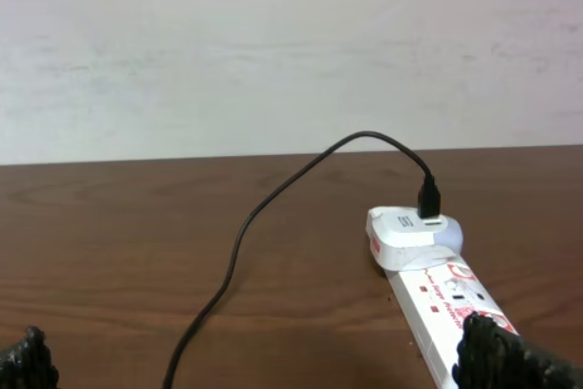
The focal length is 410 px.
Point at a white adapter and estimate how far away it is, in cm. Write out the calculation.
Pixel: (416, 244)
Endpoints: (402, 309), (472, 274)
Size in the image = √((472 - 402)² + (309 - 274)²) = 78 px
Physical size ≈ 6.3 cm
Depth = focal length × physical size / size in the image = 410 × 6.3 / 78 = 33.1 cm
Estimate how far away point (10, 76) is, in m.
0.57
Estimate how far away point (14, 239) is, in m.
0.45
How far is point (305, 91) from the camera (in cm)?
57.2
